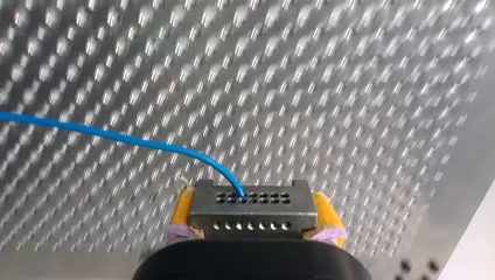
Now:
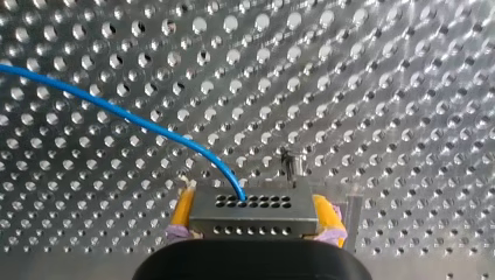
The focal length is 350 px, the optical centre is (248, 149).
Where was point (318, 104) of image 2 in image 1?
[218, 153]
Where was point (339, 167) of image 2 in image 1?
hidden
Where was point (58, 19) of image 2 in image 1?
out of view
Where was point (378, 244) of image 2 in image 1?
hidden
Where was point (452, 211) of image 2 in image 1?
hidden
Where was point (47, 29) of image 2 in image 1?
out of view
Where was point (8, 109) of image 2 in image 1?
out of view
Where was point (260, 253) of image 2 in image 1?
on the gripper
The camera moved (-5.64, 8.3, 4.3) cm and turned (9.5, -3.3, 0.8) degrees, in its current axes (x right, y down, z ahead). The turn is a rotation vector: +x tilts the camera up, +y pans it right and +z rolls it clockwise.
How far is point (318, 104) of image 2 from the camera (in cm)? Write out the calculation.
Match in image 1: (218, 153)
Lens distortion: small
Corrected for the turn = (218, 153) rotated by (-9.5, 3.3, -0.8) degrees = (238, 212)
Shift in y = 212 - 104 = 108 px
Pixels from centre = 212 - 149 = 63 px
Depth = (focal length × move down - pixels from centre × move ahead) / shift = (350 × 8.3 - 63 × 4.3) / 108 = (2905 - 270.9) / 108 = 2634.1 / 108 = 24.4 cm
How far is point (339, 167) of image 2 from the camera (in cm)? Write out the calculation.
Match in image 1: hidden, so can't triangulate
Depth ≈ 26.8 cm
